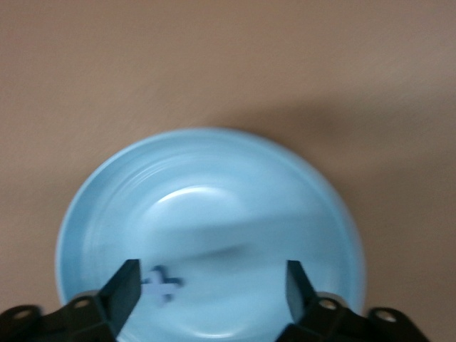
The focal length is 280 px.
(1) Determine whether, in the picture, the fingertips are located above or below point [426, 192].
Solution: below
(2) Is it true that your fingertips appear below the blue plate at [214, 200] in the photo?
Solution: yes
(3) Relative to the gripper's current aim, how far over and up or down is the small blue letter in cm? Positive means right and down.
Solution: (-3.8, 1.9)
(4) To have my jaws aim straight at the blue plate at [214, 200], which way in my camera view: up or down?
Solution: up
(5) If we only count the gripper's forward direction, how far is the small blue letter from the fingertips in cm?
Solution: 3.0
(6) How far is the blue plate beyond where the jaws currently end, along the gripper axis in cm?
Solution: 3.2
